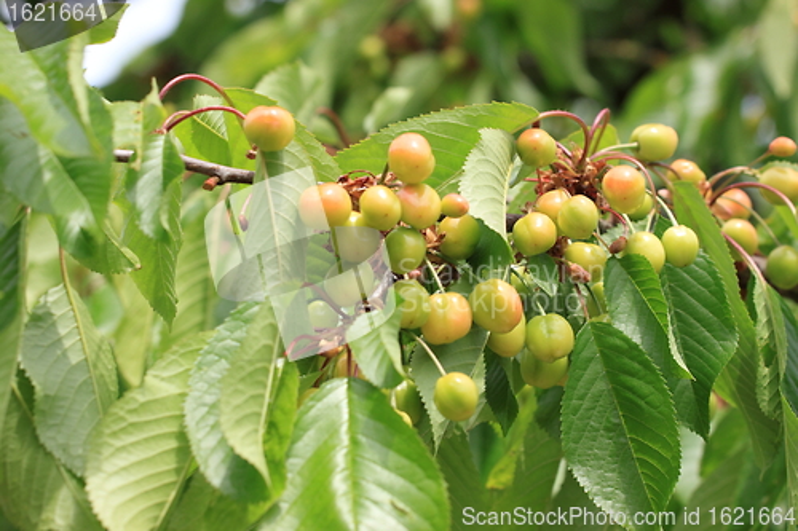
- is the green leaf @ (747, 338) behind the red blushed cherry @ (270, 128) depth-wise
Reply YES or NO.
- YES.
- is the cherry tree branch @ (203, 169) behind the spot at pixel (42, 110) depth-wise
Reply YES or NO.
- YES.
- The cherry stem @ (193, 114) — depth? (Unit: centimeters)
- 31.9cm.
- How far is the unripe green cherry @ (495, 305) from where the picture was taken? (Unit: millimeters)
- 295mm.
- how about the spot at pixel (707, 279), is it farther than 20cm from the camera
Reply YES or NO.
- YES.
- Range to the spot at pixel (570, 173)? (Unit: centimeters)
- 33.7cm.
